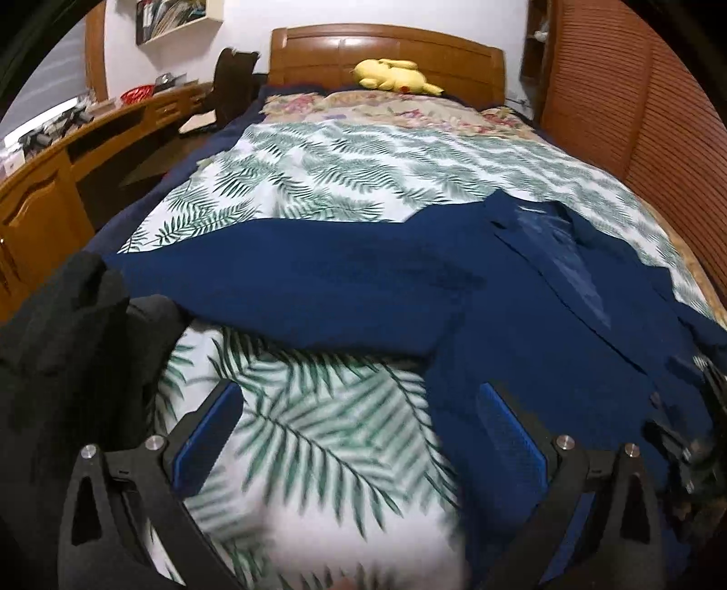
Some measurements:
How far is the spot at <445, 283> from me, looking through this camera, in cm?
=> Roughly 22.0 centimetres.
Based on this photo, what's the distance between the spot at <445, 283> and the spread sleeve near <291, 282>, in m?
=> Best guess: 0.124 metres.
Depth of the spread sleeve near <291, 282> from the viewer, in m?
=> The spread sleeve near <291, 282> sits about 0.213 metres away.
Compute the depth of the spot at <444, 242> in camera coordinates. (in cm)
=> Estimated at 26.8 centimetres.
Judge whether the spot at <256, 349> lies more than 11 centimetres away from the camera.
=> Yes.
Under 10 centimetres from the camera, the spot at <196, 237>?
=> No.
